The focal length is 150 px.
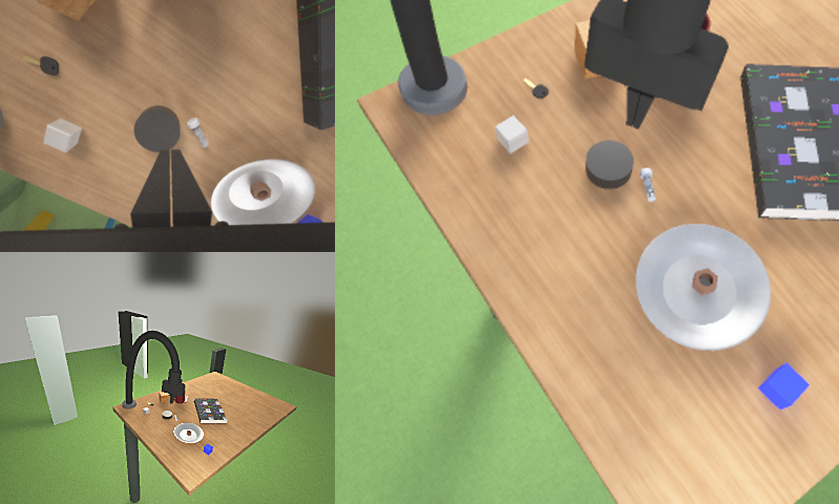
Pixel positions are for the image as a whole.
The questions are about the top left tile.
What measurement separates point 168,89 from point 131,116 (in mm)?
63

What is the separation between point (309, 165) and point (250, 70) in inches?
7.14

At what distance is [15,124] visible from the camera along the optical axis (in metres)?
0.22

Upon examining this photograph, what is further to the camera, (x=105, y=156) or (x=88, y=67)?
(x=105, y=156)

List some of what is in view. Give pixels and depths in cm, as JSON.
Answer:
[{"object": "plate", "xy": [274, 209], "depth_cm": 24.9}, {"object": "bolt", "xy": [198, 131], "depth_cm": 19.7}, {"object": "block", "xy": [61, 135], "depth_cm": 19.4}, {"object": "cap", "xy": [157, 128], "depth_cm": 18.9}, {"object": "nut", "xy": [262, 194], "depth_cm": 23.4}, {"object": "key", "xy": [45, 64], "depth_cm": 18.4}]

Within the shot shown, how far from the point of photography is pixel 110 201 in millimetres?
274

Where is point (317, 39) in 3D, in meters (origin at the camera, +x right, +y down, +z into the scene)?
(0.146, -0.084, 0.140)

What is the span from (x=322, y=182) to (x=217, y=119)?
21.0 centimetres

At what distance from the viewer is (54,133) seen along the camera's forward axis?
0.19 metres

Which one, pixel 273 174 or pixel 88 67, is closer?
pixel 88 67

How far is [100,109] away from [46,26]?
0.349 feet

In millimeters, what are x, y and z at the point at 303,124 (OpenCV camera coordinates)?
(186, -2, 197)

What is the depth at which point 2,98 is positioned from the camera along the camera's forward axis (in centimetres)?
20.9

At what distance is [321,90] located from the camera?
6.10 inches

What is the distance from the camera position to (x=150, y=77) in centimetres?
18.6

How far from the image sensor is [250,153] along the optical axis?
0.718 ft

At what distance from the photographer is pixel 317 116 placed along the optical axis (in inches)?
6.65
